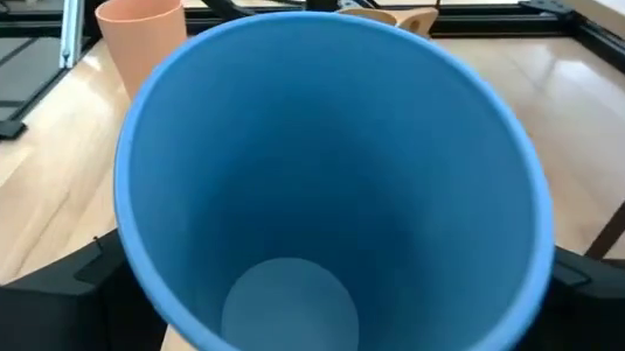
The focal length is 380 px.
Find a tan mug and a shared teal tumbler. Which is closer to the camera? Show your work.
Tan mug: at (143, 7), depth ≈ 35.7 cm
Shared teal tumbler: at (335, 210), depth ≈ 13.1 cm
Compare the depths: 13.1 < 35.7
Answer: shared teal tumbler
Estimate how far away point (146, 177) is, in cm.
7.3
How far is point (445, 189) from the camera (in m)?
0.09
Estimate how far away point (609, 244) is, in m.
0.25
